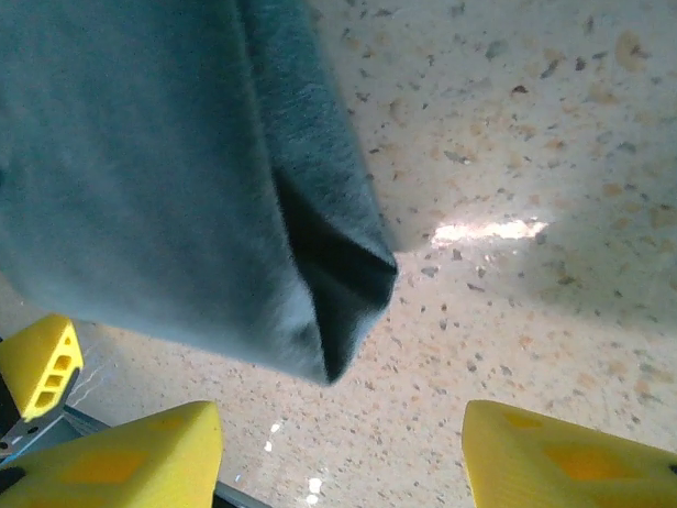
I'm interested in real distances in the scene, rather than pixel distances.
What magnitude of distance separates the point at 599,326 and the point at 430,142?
0.055m

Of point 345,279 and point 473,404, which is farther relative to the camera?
point 345,279

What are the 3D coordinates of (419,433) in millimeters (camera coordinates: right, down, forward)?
(30, 66, 157)

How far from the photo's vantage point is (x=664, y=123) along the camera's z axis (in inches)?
2.67

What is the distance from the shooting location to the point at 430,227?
0.102 metres

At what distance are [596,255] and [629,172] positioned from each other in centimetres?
1.9

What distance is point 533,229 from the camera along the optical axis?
0.089 meters

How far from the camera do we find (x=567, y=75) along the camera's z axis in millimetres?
71

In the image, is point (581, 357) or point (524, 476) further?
point (581, 357)

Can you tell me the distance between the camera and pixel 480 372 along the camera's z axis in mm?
122

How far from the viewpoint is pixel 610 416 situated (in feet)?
0.351

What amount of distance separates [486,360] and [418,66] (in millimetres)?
78

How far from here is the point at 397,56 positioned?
3.27 inches

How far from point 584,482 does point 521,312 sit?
4.8 centimetres

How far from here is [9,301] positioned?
39.0cm

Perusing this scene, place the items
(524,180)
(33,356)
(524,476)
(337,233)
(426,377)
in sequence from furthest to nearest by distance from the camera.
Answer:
(33,356) → (426,377) → (337,233) → (524,180) → (524,476)

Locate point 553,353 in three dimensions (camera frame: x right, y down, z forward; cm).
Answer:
(5.3, 2.4, 10.5)

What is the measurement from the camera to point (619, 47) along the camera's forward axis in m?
0.065

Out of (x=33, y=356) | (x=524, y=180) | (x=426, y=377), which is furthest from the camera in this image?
(x=33, y=356)

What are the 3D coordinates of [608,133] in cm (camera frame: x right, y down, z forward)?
(4.5, -2.0, 7.2)

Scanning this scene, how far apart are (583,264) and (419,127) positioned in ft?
0.144

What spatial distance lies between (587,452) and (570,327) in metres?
0.035

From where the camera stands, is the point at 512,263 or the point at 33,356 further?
the point at 33,356
